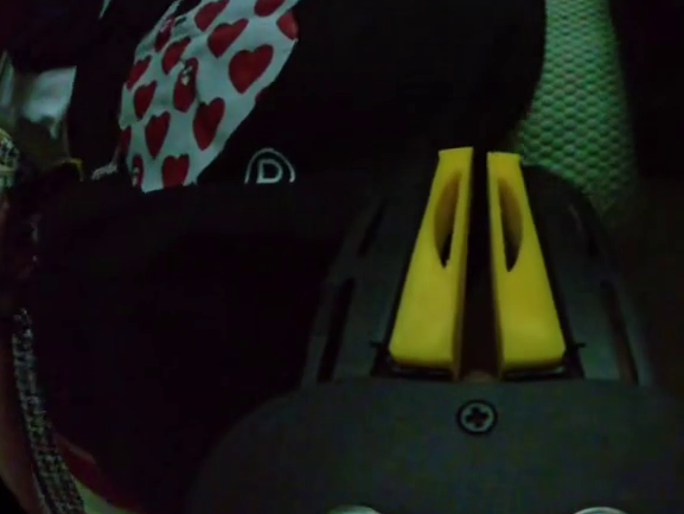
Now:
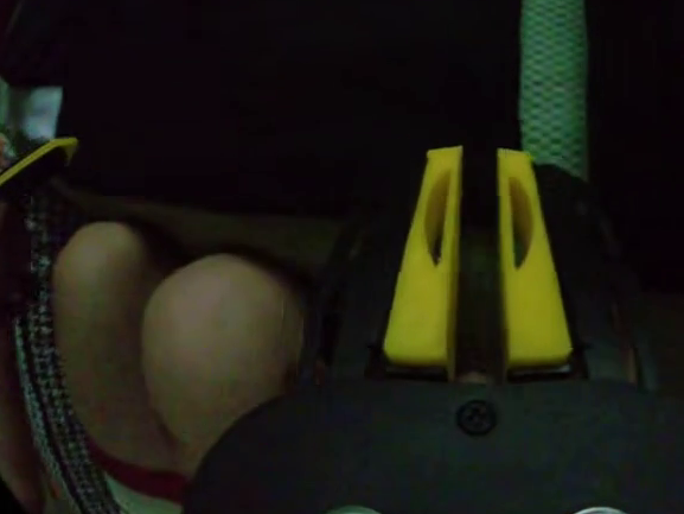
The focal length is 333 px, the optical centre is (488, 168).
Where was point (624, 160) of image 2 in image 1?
[658, 49]
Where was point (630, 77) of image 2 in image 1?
out of view
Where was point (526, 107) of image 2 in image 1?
[556, 37]
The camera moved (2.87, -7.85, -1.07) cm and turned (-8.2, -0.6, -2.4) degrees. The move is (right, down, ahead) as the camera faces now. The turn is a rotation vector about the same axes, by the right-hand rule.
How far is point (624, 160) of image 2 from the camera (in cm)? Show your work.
In image 1: (658, 49)
Lens distortion: too large to triangulate
Depth ≈ 15.9 cm
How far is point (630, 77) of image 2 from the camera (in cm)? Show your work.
In image 1: out of view, so can't triangulate
Depth ≈ 15.7 cm
